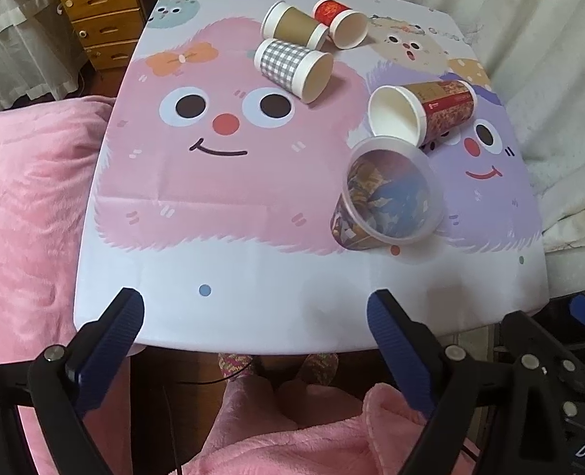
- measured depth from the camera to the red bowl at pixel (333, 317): red bowl not found
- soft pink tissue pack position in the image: no soft pink tissue pack in view
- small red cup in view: yep
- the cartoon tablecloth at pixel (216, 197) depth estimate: 0.34 meters
